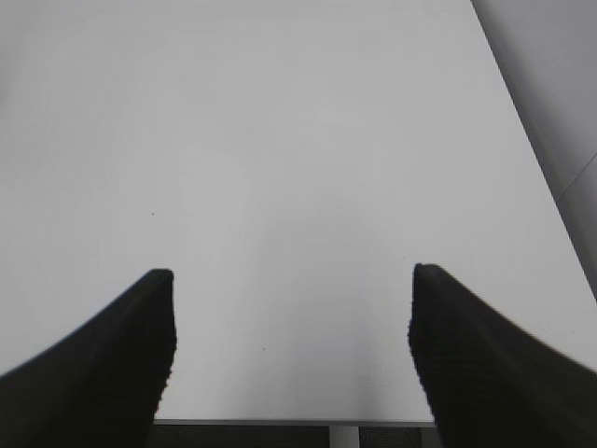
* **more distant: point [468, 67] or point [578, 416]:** point [468, 67]
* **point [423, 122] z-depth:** 48.9 cm
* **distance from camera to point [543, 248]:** 40.4 cm
